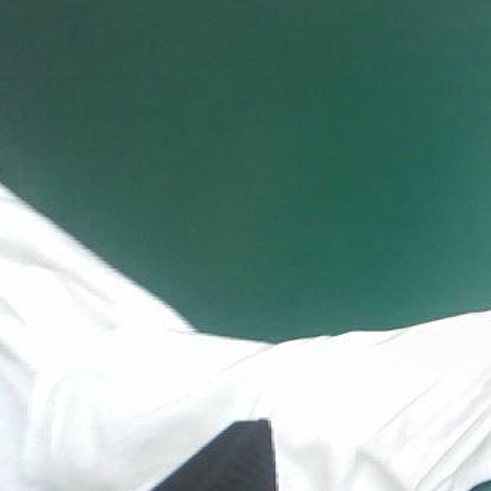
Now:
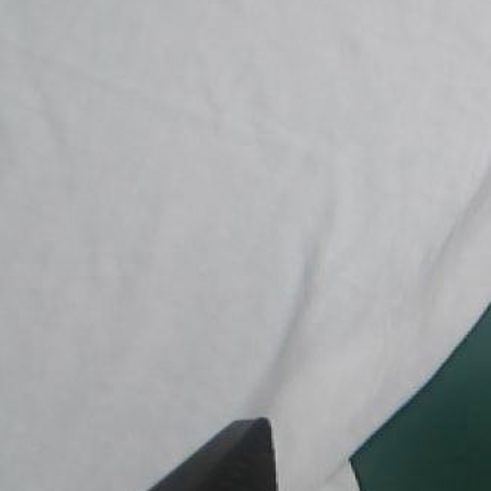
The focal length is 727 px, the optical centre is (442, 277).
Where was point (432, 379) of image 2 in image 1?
out of view
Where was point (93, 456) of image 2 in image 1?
out of view
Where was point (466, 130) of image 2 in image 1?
out of view
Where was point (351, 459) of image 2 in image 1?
out of view
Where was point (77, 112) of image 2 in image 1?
out of view
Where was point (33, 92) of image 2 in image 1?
out of view
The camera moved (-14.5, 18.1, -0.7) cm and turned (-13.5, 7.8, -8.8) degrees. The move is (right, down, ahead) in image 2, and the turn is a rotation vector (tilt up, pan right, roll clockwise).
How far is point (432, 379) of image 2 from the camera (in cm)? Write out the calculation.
Match in image 1: out of view, so can't triangulate
Estimated depth ≈ 31.5 cm
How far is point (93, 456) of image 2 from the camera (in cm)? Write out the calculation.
Match in image 1: out of view, so can't triangulate
Estimated depth ≈ 30.7 cm
